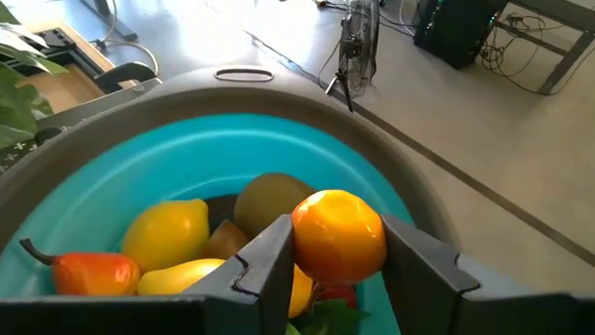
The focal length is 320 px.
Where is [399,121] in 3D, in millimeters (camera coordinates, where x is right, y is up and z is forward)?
(594, 265, 1848)

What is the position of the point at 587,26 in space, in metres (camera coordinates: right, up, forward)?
(1.857, 0.905, 1.977)

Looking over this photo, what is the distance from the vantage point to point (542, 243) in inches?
54.91

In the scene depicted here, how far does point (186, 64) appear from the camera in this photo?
2.020m

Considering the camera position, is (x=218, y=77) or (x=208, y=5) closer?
(x=218, y=77)

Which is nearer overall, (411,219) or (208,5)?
(411,219)

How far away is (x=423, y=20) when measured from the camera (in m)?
2.372

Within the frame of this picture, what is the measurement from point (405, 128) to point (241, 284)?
187.7 centimetres

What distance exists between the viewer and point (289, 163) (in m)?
0.205

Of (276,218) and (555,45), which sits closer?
(276,218)

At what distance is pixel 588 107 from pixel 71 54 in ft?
9.495

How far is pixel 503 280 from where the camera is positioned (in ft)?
0.199

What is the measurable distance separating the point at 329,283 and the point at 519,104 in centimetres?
252.1

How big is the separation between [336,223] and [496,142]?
81.95 inches

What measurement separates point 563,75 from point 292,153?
9.421ft

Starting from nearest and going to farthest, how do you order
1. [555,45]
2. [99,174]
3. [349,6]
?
[99,174]
[349,6]
[555,45]

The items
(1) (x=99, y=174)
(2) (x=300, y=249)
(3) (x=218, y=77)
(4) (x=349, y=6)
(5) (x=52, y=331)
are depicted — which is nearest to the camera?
(5) (x=52, y=331)

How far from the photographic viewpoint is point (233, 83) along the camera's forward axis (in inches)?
7.51

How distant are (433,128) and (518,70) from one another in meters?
1.150

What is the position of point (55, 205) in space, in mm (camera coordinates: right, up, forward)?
(-111, -17, 150)

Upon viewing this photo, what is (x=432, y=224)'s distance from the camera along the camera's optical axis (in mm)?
145

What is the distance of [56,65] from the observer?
295 millimetres

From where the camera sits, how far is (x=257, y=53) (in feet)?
7.134
